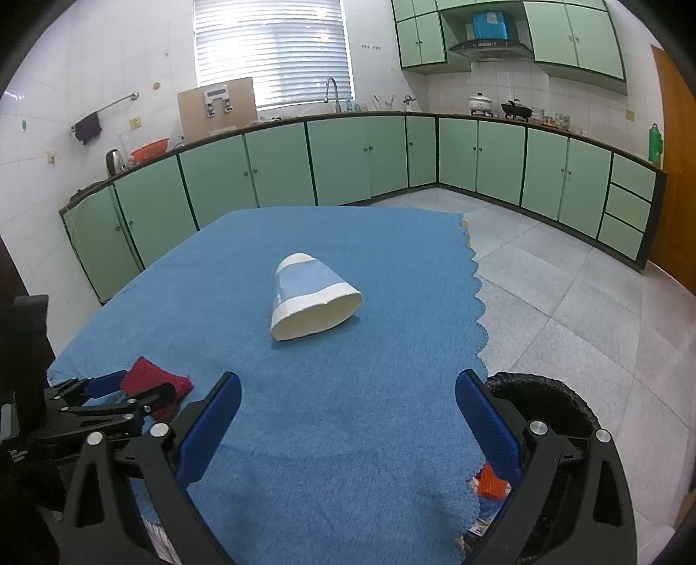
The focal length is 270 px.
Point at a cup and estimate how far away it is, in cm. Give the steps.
Pixel: (311, 296)
Edge pixels: (275, 295), (361, 303)
Span in the image = √((361 − 275)² + (303 − 295)²) = 86 px
Actual span ≈ 7.7 cm
Distance from the camera = focal length × actual span ÷ span in the image = 270 × 7.7 ÷ 86 = 24.2 cm
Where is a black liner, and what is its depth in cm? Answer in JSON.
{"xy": [548, 390], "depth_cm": 36.1}
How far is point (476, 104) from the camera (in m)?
1.792
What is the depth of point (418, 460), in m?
0.137
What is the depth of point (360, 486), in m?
0.129
